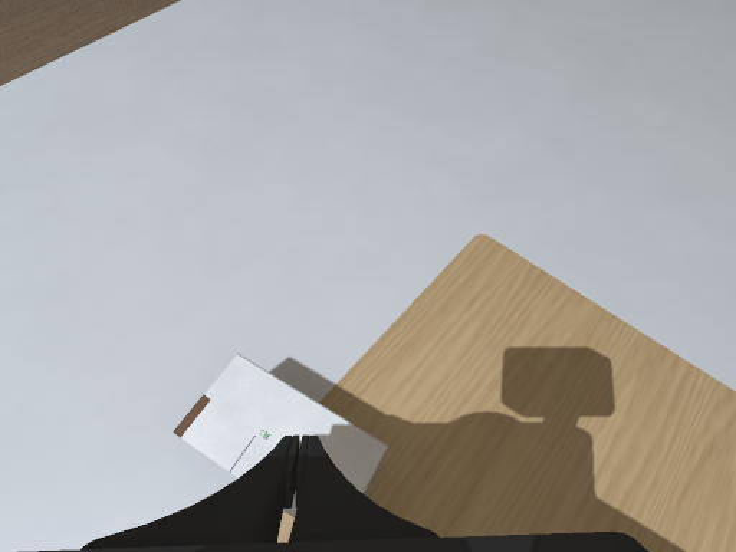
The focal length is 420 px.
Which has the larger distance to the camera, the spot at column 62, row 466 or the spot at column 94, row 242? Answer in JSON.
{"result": "spot at column 94, row 242"}
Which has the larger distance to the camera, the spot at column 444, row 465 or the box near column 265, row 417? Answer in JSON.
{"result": "spot at column 444, row 465"}
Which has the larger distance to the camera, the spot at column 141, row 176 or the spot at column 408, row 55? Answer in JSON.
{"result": "spot at column 408, row 55"}
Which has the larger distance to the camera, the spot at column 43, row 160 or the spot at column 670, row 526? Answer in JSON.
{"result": "spot at column 43, row 160"}
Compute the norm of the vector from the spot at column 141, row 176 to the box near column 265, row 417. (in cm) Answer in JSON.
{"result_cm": 23.6}
